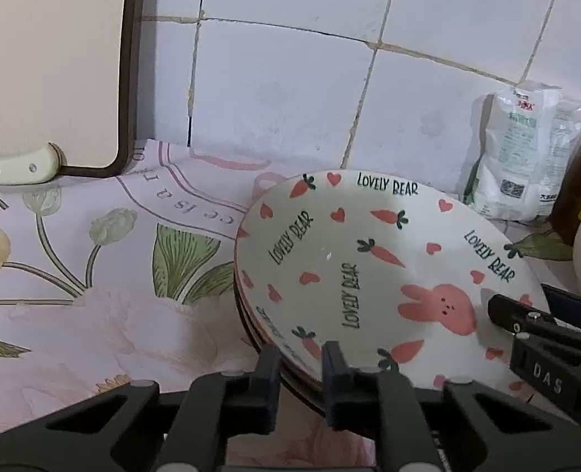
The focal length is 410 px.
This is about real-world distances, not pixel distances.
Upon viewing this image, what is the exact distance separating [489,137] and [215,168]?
0.836 feet

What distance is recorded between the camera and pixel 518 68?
0.328m

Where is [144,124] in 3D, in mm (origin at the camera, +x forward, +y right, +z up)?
(367, -139, 107)

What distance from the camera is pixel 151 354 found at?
0.215 m

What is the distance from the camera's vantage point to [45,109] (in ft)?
0.955

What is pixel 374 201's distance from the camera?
0.299m

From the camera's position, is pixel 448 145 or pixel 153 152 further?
pixel 448 145

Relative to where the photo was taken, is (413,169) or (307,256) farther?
(413,169)

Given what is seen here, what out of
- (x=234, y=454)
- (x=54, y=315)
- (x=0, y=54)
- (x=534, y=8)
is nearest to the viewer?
(x=234, y=454)

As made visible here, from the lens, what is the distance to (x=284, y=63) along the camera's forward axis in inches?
13.23

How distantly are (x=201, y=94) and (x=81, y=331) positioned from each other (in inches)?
9.12

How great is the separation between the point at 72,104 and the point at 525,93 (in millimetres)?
392

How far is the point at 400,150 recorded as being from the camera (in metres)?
0.391

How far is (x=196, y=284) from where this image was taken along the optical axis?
0.259 m

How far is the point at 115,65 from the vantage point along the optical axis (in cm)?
28.0

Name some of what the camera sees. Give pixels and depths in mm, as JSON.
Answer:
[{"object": "cream handle", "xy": [8, 168], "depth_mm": 291}, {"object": "cream cutting board", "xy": [14, 26], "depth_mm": 250}, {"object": "pink floral cloth", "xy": [14, 292], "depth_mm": 224}]

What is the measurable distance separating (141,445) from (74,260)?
21.4 centimetres

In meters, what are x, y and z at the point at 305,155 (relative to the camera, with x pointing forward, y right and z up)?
(0.394, 0.014, 0.077)
